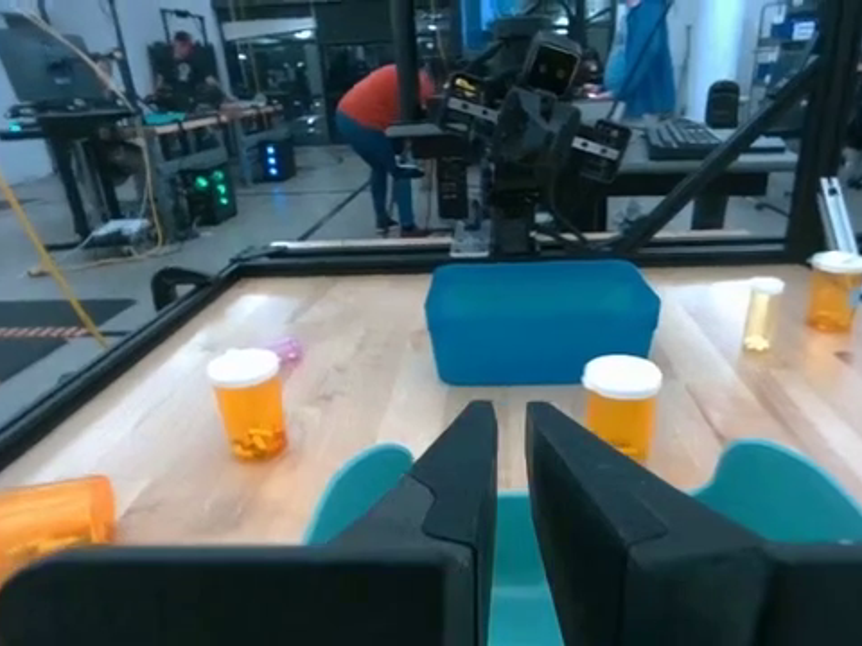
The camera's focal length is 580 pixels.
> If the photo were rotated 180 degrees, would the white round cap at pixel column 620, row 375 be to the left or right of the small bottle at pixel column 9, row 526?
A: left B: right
A
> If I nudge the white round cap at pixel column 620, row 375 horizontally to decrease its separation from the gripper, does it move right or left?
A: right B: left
B
